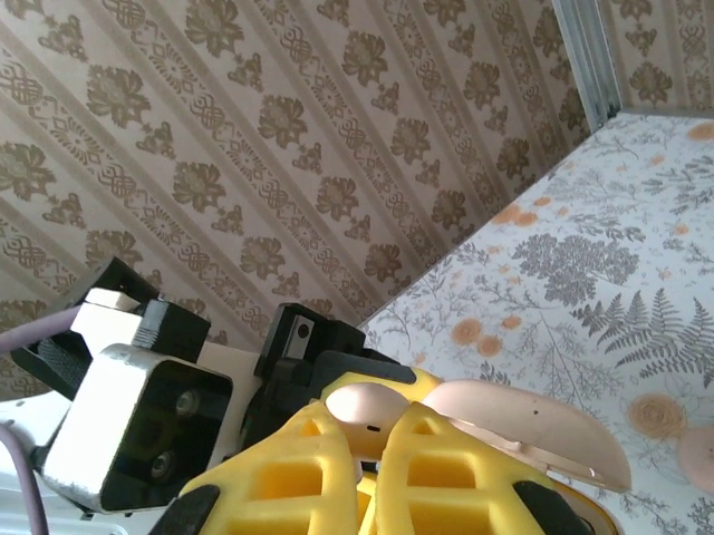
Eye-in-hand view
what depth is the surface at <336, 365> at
159 mm

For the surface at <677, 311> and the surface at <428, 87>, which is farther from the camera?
the surface at <428, 87>

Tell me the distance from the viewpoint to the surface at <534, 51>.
677 mm

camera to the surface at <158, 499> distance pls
125 mm

